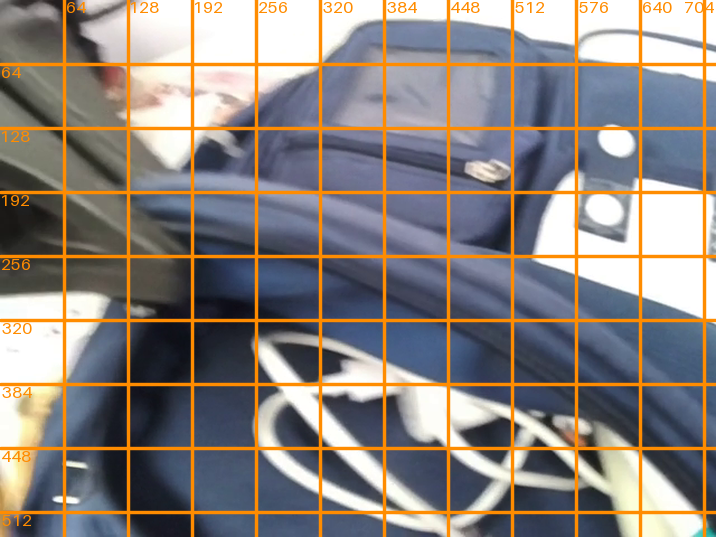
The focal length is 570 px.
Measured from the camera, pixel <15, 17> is 132 millimetres away.
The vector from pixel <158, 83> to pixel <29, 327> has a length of 305 millimetres.
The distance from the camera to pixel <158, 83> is 532 millimetres.
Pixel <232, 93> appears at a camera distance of 485 millimetres.
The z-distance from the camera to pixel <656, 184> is 234 millimetres.
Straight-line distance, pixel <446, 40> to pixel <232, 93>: 233 millimetres.
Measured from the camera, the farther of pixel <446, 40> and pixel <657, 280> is pixel <446, 40>.
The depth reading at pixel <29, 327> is 320 millimetres.
